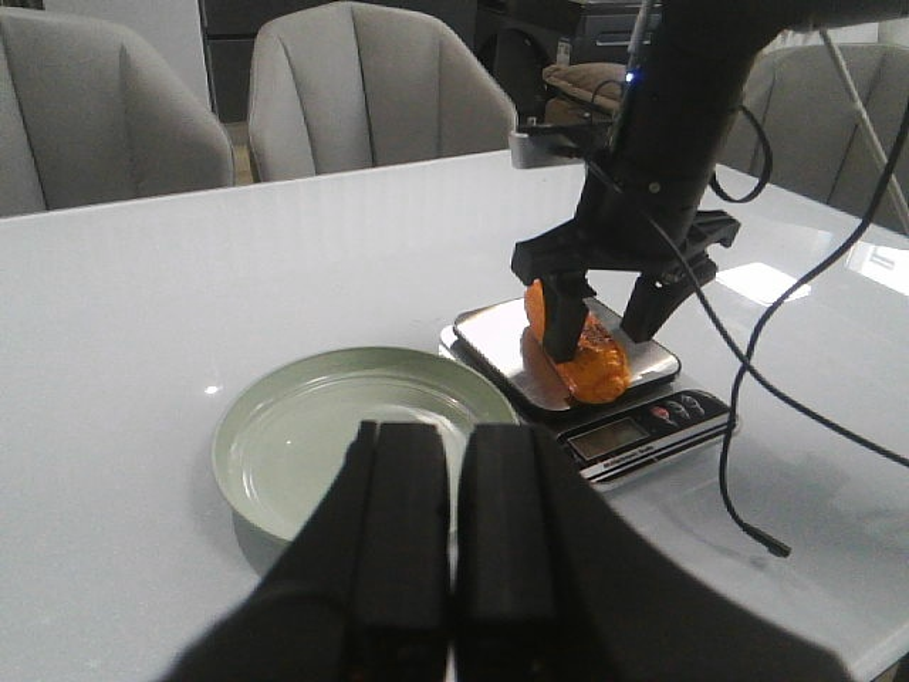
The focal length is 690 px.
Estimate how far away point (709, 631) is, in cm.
6.5
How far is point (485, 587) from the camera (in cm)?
7.9
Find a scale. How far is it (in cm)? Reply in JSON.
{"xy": [663, 415], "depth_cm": 49.2}
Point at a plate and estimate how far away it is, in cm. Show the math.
Position in the image: (286, 434)
Edges: (215, 468), (504, 398)
Size in pixels = sqrt((504 - 215)^2 + (468 - 398)^2) = 297 px
Physical size ≈ 19.5 cm
Depth = focal length * physical size / size in pixels = 690 * 19.5 / 297 = 45.3 cm
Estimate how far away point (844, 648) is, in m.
0.37
